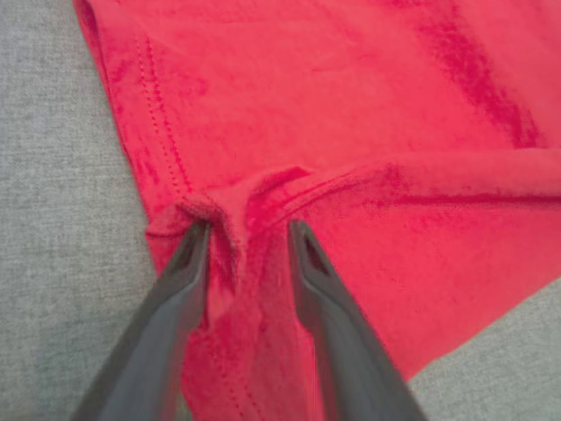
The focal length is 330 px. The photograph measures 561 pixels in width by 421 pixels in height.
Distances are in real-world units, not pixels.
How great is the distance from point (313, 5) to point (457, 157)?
96 mm

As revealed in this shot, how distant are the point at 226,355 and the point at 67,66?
0.376ft

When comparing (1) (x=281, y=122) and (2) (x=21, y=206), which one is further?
(1) (x=281, y=122)

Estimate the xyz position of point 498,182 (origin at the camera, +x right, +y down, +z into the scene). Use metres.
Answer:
(0.096, -0.012, 0.156)

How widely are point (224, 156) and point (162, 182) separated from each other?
0.025 metres

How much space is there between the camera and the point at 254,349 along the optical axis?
11.1 cm

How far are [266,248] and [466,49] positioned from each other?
0.505 ft

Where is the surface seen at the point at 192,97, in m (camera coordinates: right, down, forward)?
(-0.034, -0.044, 0.125)

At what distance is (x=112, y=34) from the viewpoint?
115mm

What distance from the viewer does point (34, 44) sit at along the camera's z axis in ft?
0.345

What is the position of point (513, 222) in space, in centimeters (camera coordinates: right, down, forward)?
(10.6, 0.5, 16.2)

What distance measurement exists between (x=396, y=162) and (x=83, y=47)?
0.421 feet

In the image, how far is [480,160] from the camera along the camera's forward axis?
0.511 feet

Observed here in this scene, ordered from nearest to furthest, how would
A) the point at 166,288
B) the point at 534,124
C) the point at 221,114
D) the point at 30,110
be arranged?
the point at 166,288
the point at 30,110
the point at 221,114
the point at 534,124

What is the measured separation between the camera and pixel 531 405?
14.2 cm

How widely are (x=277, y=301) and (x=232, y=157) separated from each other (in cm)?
5.5

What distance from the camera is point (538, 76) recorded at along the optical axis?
196 millimetres

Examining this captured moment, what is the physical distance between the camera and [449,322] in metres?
0.138

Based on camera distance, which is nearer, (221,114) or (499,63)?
(221,114)

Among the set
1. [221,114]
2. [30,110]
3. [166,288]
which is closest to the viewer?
[166,288]

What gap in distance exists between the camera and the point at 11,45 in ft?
0.335

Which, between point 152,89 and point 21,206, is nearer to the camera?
point 21,206

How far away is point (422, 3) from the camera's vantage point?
0.594 feet
